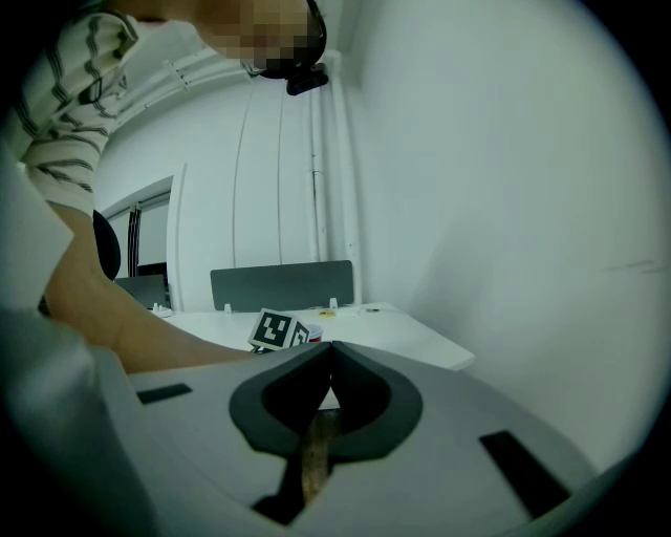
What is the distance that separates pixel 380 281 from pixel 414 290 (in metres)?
0.284

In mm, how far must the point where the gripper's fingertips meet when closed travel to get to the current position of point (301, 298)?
742

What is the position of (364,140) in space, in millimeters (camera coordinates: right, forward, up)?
(209, 960, 921)

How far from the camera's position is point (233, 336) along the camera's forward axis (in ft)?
1.668

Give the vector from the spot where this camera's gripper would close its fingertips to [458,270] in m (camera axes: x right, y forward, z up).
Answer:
(0.423, 0.352, 0.044)

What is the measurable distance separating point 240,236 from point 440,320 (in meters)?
1.135

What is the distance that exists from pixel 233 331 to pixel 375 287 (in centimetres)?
81.0

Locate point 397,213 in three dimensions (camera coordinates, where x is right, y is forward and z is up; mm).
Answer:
(346, 822, 299)

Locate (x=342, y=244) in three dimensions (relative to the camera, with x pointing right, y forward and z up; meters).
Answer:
(0.042, 0.961, 0.137)

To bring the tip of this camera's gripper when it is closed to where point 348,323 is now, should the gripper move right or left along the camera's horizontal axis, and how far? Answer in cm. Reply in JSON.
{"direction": "right", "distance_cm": 6.1}

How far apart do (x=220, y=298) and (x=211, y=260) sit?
28.5 cm

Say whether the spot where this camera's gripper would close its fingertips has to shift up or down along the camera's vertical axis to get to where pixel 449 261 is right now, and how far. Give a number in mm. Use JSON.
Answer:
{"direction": "up", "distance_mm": 74}

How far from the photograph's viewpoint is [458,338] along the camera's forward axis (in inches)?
17.84

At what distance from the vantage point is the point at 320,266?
0.821 meters

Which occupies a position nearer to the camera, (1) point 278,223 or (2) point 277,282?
(2) point 277,282

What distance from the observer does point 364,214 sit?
0.975 metres

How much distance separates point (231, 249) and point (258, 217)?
26.1cm

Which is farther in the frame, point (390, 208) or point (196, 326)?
point (390, 208)

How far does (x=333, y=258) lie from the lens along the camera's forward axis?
0.960 meters

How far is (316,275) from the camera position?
2.693ft

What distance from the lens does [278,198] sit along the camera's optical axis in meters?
0.909

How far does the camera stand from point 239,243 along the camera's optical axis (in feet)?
2.924

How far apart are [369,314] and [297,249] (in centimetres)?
55.4

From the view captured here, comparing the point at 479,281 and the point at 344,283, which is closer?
the point at 479,281

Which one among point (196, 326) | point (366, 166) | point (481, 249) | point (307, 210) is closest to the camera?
point (481, 249)

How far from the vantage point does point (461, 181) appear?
0.393m

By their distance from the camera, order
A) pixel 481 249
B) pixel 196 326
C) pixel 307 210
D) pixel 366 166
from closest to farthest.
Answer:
pixel 481 249 → pixel 196 326 → pixel 307 210 → pixel 366 166
